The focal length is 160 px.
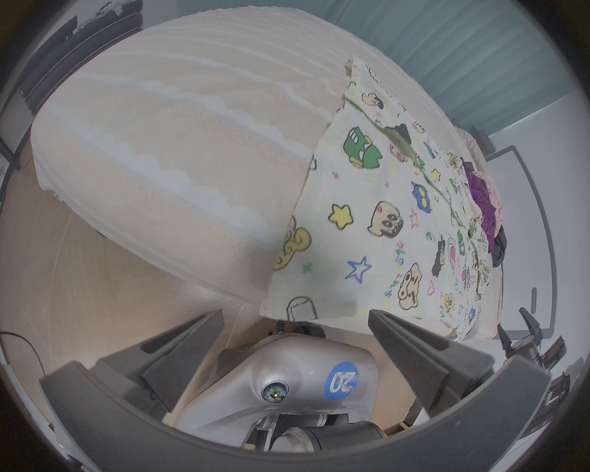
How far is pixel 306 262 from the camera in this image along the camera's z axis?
0.369 ft

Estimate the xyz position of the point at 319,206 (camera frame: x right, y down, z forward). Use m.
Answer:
(0.019, -0.023, 0.121)

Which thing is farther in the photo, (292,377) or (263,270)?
(292,377)

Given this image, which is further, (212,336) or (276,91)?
(276,91)

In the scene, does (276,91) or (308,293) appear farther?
(276,91)

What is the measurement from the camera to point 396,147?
183mm

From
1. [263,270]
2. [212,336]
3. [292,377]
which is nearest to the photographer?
[212,336]

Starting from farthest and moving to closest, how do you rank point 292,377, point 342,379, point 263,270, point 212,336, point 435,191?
1. point 342,379
2. point 292,377
3. point 435,191
4. point 263,270
5. point 212,336

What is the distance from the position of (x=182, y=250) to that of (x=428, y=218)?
10.72 inches

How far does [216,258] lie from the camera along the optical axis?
0.10 metres

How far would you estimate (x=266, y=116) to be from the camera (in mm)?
124

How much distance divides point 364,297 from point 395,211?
9.3 centimetres

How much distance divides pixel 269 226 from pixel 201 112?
11.7cm

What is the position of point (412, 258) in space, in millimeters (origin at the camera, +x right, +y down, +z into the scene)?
(128, 24, 148)

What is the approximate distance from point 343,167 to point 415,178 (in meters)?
0.13

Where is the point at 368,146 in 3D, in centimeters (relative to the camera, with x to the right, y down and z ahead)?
(8.1, -9.9, 15.2)

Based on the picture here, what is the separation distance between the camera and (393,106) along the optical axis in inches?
8.38

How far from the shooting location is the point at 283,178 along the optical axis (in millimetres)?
117

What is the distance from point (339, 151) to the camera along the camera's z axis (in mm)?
137

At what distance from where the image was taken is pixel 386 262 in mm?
134

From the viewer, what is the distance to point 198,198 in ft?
0.31

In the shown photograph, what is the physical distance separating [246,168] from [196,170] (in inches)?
1.39

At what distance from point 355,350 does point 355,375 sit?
0.203 feet
